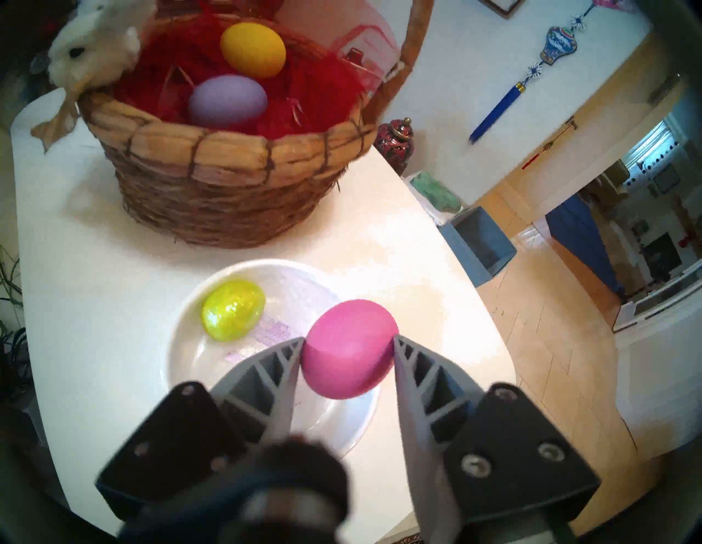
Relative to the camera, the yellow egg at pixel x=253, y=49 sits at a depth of 17.0 centimetres.
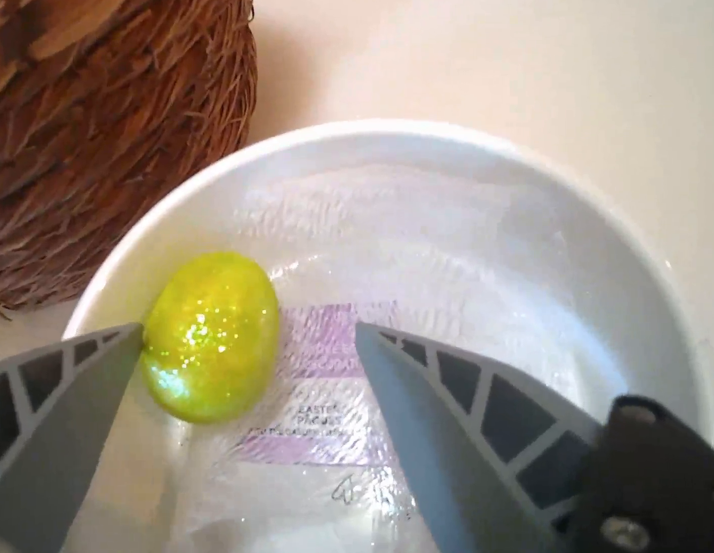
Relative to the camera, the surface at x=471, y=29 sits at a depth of 22.0 centimetres.
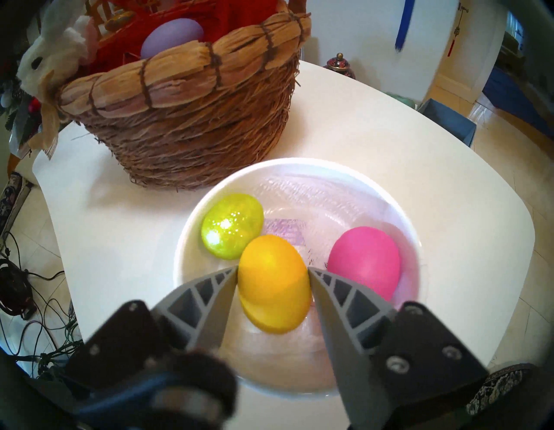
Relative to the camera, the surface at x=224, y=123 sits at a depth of 14.7 centimetres.
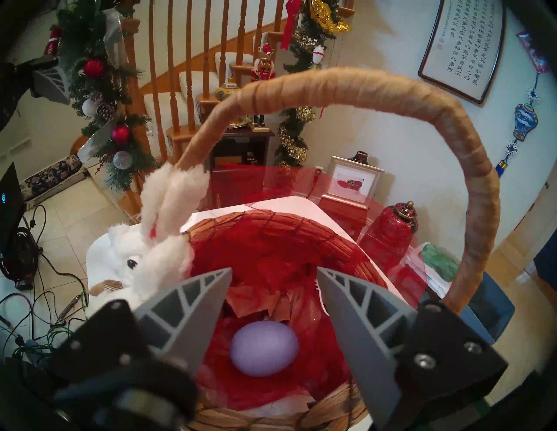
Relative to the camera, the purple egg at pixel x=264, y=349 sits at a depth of 14.3 centimetres.
